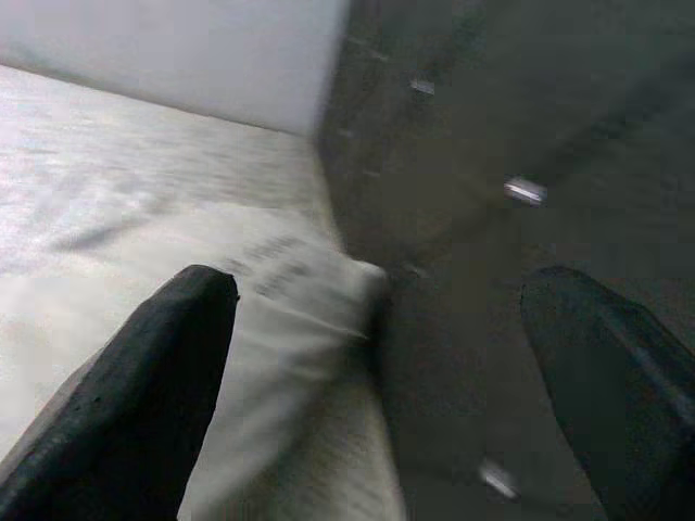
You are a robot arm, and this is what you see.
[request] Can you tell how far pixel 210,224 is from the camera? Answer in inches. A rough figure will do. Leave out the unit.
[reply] 19
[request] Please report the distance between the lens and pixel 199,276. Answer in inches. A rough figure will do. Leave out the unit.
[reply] 4
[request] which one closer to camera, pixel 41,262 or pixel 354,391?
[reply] pixel 41,262
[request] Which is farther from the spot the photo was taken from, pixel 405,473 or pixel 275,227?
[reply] pixel 275,227
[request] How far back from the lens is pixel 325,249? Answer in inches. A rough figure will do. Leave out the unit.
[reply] 21
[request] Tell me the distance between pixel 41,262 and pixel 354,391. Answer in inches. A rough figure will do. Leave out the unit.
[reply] 14
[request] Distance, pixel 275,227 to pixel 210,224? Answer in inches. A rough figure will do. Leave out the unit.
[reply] 3
